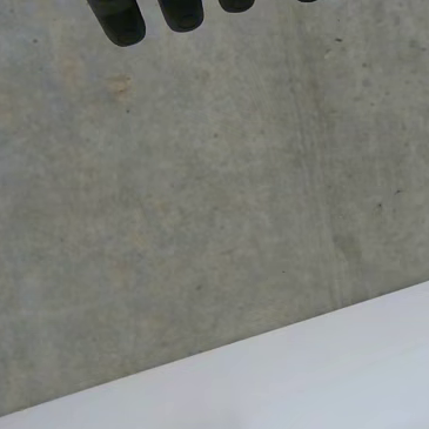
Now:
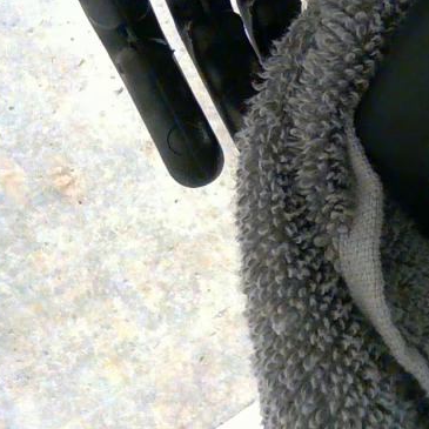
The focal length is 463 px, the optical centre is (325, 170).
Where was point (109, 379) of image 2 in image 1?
[112, 280]
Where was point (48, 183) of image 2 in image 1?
[103, 85]
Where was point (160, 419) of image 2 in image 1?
[146, 330]
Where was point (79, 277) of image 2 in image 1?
[108, 180]
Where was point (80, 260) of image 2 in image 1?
[113, 164]
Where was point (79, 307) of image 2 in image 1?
[101, 208]
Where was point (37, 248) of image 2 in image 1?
[78, 142]
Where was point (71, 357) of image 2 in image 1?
[82, 251]
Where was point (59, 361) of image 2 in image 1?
[71, 251]
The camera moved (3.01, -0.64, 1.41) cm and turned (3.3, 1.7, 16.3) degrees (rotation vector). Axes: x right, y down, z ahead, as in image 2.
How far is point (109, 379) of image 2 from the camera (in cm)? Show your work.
Match in image 1: (112, 280)
Lens distortion: small
Corrected for the turn = (112, 280) rotated by (-3.3, -1.7, -16.3) degrees = (136, 370)
Shift in x = 136 - 109 = 27 px
Pixels from centre = 136 - 325 = -189 px
Depth = (focal length * move right - pixels from centre * move ahead) / shift = (463 * 3.01 - (-189) * 1.41) / 27 = (1393.63 - (-266.49)) / 27 = 1660.12 / 27 = 61.5 cm
